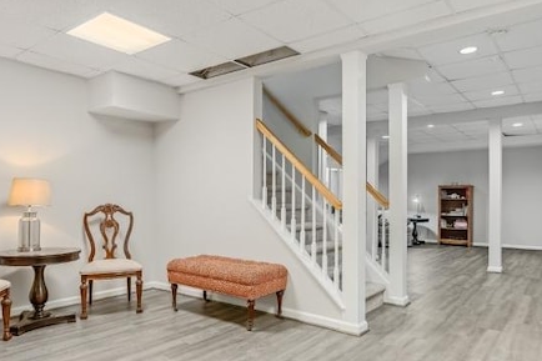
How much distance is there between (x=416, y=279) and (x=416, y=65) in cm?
333

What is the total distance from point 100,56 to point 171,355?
2.88m

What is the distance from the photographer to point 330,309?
3.69m

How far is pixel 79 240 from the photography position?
4.57 m

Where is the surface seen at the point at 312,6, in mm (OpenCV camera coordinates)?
(301, -1244, 2973)

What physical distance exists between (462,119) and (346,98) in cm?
438

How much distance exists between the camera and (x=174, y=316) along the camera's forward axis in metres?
4.01

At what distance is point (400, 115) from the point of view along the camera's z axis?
4.68 metres

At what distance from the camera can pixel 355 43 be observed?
143 inches

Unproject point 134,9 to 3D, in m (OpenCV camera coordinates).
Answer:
(-1.00, -1.24, 2.99)

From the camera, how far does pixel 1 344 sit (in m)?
3.18

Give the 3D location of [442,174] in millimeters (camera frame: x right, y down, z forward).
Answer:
(4926, -164, 11656)

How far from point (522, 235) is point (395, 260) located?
763 cm

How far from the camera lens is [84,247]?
4600 mm

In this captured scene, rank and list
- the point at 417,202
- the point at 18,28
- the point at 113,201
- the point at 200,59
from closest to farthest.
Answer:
the point at 18,28, the point at 200,59, the point at 113,201, the point at 417,202

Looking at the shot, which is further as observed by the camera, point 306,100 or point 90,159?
point 306,100

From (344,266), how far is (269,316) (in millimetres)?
962

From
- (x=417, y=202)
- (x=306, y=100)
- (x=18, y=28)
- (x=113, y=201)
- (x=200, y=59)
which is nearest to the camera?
(x=18, y=28)

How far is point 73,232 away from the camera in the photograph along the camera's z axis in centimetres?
451

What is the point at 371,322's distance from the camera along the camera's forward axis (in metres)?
3.88

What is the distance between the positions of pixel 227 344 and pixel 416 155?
33.6ft

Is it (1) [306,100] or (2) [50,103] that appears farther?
(1) [306,100]
